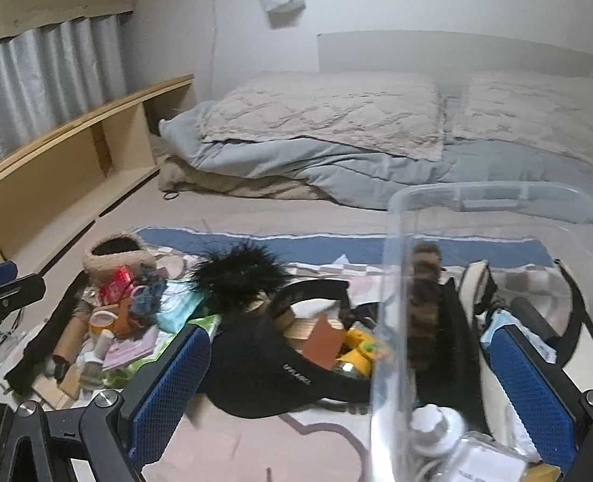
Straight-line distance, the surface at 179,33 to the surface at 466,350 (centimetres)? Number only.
149.1
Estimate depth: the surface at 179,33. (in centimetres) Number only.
116.4
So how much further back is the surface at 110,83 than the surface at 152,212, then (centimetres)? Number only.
25.2
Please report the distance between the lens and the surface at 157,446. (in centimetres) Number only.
7.5
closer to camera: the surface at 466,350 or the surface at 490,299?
surface at 466,350
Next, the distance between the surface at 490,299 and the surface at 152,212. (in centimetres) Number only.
87.4
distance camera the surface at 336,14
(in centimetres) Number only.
97.6
